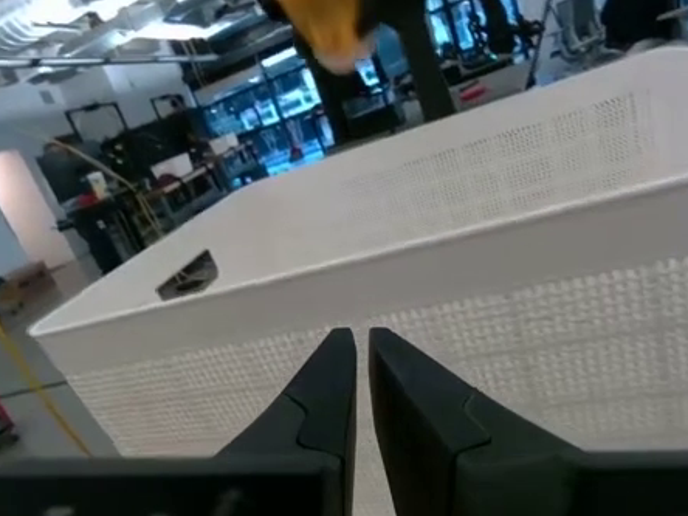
Input: I want to know how far pixel (216, 134) is from the camera. Use centimetres. A rough figure will do. Tell me briefly.
Output: The z-distance from the camera to pixel (216, 134) is 527 cm.
Input: From this vantage point, how far off is pixel (27, 293), in centimetres? A rough figure will do. Tell me briefly.
Output: The camera sees pixel (27, 293) at a depth of 515 cm.
Input: For this photo, is pixel (295, 171) or pixel (558, 127) closer to the camera? Tell me briefly.
Output: Of pixel (295, 171) and pixel (558, 127), nearest the camera position is pixel (558, 127).
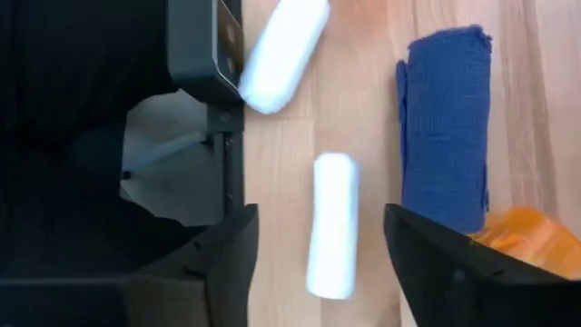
Input: I want to know how far pixel (522, 251) is from the camera. Use centimetres. A rough figure will do. Tell me briefly.
Output: The z-distance from the camera to pixel (522, 251) is 15 cm.
Input: From this vantage point, how far off is pixel (387, 200), in centimetres? A rough figure will do. Tell me briefly.
Output: The camera sees pixel (387, 200) at a depth of 19 cm.
Input: For this photo, is pixel (347, 227) or pixel (453, 299) closer to the camera? Tell me briefly.
Output: Of pixel (347, 227) and pixel (453, 299), nearest the camera position is pixel (453, 299).
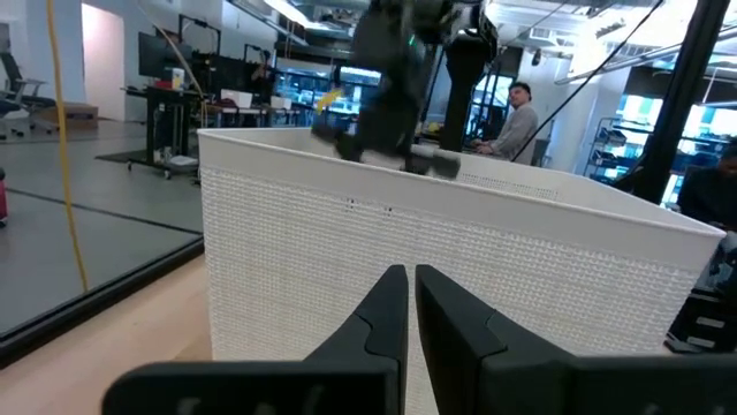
Input: I want to know how far pixel (518, 226) is from the camera. Use centimetres. A rough figure will do. Tell me briefly.
Output: The z-distance from the camera to pixel (518, 226) is 22 cm.
Input: From this vantage point, how far off is pixel (546, 81), in centimetres? A rough figure will do. Tell me briefly.
Output: The camera sees pixel (546, 81) at a depth of 484 cm.
Input: For this photo, is pixel (264, 306) or pixel (370, 221) closer to the camera? Tell me briefly.
Output: Of pixel (264, 306) and pixel (370, 221), nearest the camera position is pixel (370, 221).
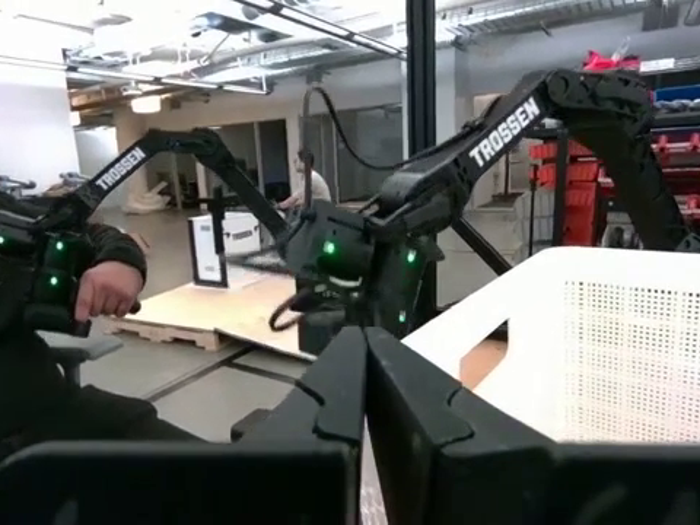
Input: I want to know how far pixel (430, 273) is from the camera. Use centimetres. A rough figure will do. Tell me briefly.
Output: The z-distance from the camera to pixel (430, 273) is 79 cm.
Input: From this vantage point, how far off is pixel (576, 274), in centimetres? A rough figure will do. Tell me briefly.
Output: The camera sees pixel (576, 274) at a depth of 37 cm.
Input: For this photo, is pixel (592, 213) or pixel (413, 336) closer to the camera? Tell me briefly.
Output: Of pixel (592, 213) and pixel (413, 336), nearest the camera position is pixel (413, 336).
